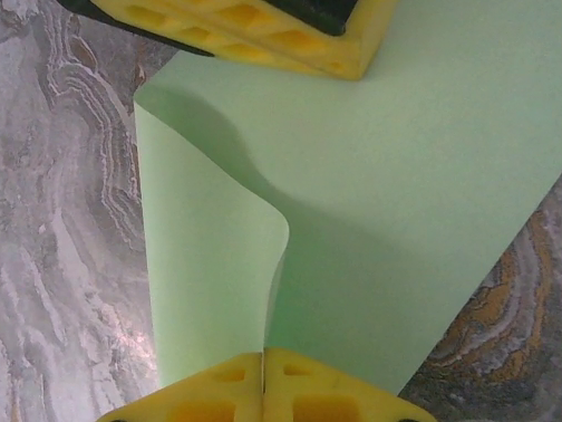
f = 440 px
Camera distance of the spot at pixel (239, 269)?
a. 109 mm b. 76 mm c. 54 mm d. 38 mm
a
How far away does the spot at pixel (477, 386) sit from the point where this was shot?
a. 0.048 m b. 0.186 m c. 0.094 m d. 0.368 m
c
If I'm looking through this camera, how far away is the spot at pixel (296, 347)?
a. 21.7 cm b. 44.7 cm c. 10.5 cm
c
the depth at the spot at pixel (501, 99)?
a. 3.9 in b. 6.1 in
a
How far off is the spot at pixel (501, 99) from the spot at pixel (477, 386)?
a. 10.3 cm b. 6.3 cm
b
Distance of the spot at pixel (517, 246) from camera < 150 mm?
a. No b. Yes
b
